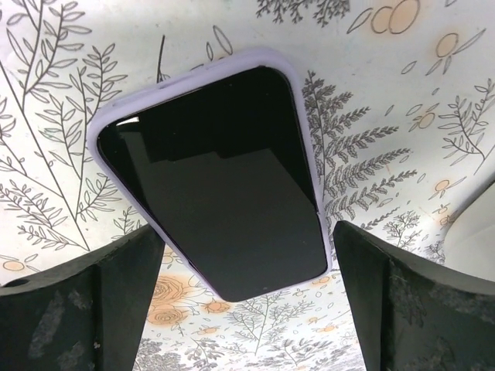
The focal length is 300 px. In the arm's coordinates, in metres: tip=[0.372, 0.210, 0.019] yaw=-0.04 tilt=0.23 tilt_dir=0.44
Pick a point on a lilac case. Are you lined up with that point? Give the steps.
Lilac case: pixel (248, 59)
Where the gripper would land: (246, 228)
Offset right in the picture ≈ 0.002 m
Offset up in the picture ≈ 0.081 m
Picture right, in the arm's axes = (cos(yaw), sin(yaw)) = (cos(-0.04), sin(-0.04)) = (0.999, -0.040)
Picture up, in the arm's axes = (-sin(yaw), cos(yaw)) = (0.040, 0.999)
Move = offset right × picture right + offset up × picture up = 0.002 × (0.999, -0.040) + 0.081 × (0.040, 0.999) = (0.005, 0.081) m
New position = tip + move = (0.372, 0.210) + (0.005, 0.081) = (0.377, 0.291) m
Length of the move = √(0.005² + 0.081²) = 0.081 m
Lined up (within 0.02 m)? 0.081 ≥ 0.02, so no
